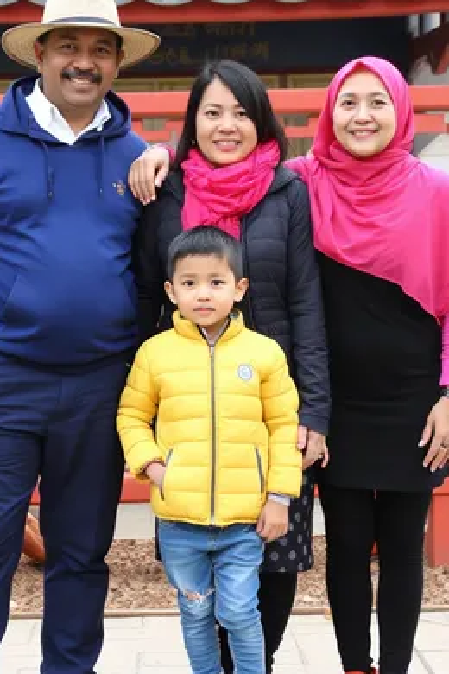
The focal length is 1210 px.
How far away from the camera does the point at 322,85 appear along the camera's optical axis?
7713 millimetres

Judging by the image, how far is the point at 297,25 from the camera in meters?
7.53

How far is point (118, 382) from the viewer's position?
3366mm

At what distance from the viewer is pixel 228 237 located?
314 cm

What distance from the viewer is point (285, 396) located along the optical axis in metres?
3.22

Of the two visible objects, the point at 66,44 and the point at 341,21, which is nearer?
the point at 66,44

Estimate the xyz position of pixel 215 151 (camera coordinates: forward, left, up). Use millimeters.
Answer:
(3214, 26, 494)

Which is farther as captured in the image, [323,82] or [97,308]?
[323,82]

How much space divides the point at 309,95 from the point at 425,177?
6.65 ft

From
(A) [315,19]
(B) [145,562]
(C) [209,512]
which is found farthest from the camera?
(A) [315,19]

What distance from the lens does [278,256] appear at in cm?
324

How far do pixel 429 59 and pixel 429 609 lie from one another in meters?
3.70

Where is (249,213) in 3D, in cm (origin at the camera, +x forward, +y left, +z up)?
(326, -7, 33)

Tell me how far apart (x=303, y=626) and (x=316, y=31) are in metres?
4.15

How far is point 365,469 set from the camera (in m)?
3.35

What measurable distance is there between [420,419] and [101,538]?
0.96 metres

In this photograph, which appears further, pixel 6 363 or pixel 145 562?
pixel 145 562

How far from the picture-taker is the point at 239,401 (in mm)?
3171

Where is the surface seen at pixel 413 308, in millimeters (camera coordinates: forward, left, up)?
(3331, -518, 78)

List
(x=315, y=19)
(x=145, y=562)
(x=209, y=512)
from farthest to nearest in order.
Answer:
1. (x=315, y=19)
2. (x=145, y=562)
3. (x=209, y=512)

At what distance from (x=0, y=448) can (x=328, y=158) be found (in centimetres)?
120

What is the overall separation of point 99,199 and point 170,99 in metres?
2.00

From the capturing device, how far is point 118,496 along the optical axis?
3506 mm
